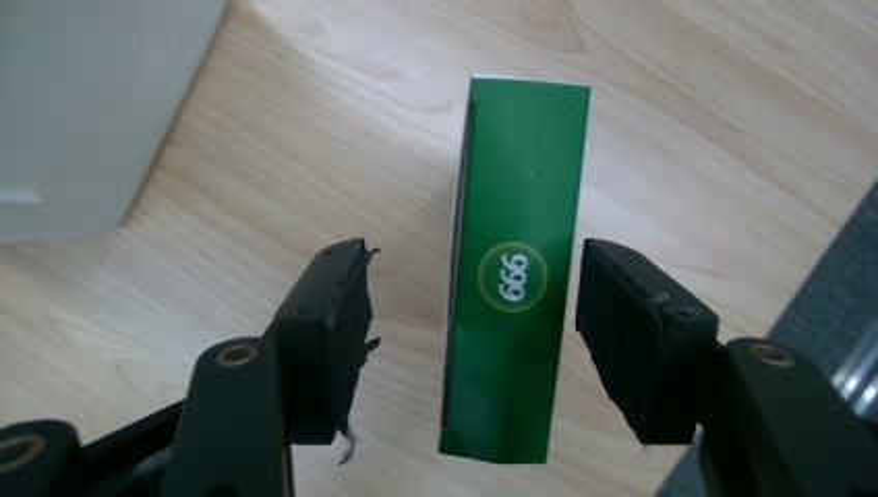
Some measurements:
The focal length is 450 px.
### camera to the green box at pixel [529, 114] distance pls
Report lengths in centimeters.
10.4 centimeters.

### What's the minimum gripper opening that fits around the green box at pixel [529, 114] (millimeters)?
27 millimeters.

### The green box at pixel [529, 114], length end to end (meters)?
0.092 meters.

